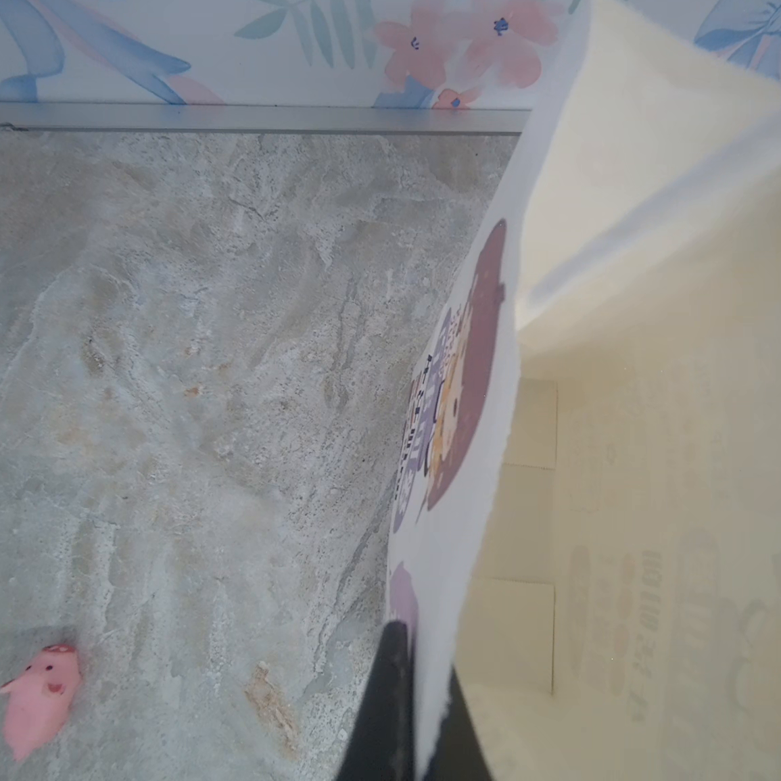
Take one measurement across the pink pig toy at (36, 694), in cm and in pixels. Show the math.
Real span ≈ 3.7 cm
Opposite edges: (19, 675), (63, 724)
Apparent span = sqrt((63 - 19)^2 + (724 - 675)^2) = 66 px
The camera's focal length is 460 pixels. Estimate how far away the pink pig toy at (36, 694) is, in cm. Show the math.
Depth = focal length * real span / apparent span = 460 * 3.7 / 66 = 25.8 cm
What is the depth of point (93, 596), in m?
0.289
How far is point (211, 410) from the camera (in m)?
0.321
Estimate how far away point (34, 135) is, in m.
0.347
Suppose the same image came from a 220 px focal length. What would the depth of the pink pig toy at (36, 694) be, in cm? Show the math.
Depth = focal length * real span / apparent span = 220 * 3.7 / 66 = 12.3 cm
